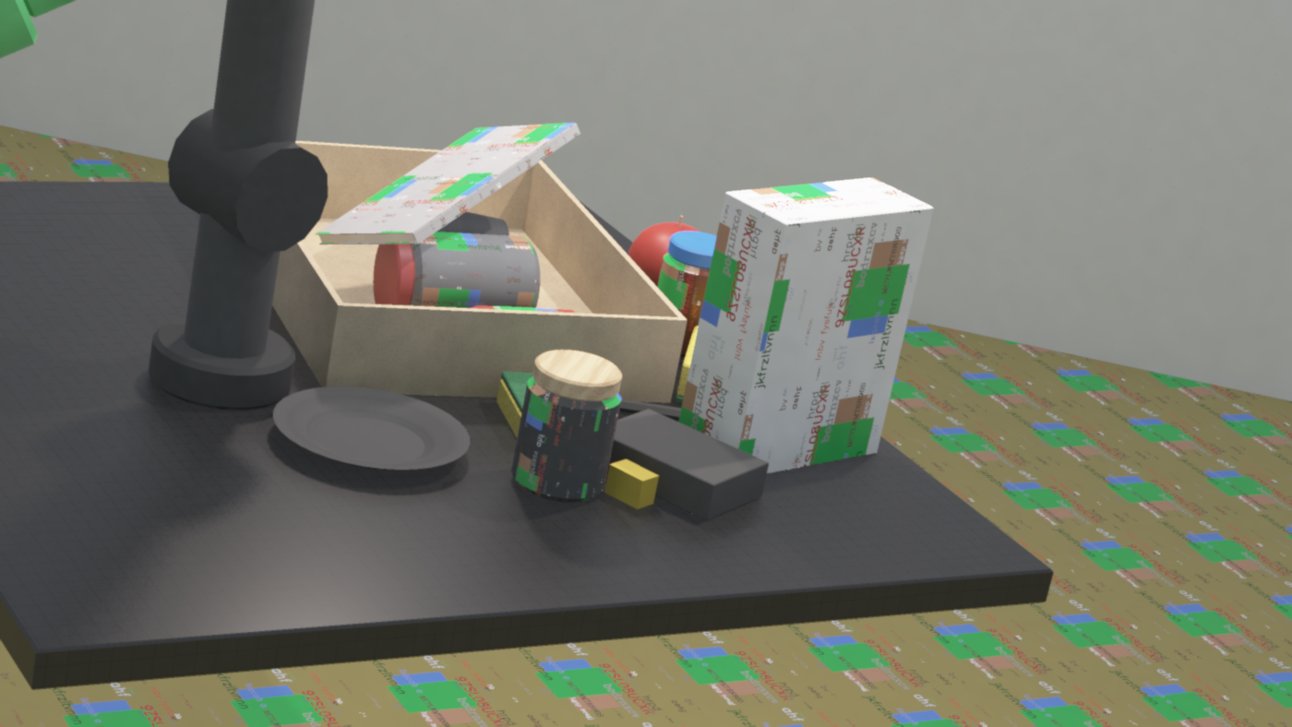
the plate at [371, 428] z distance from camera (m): 2.3
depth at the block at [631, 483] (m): 2.2
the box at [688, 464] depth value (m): 2.2
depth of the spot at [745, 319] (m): 2.3
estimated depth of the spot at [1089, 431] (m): 4.6
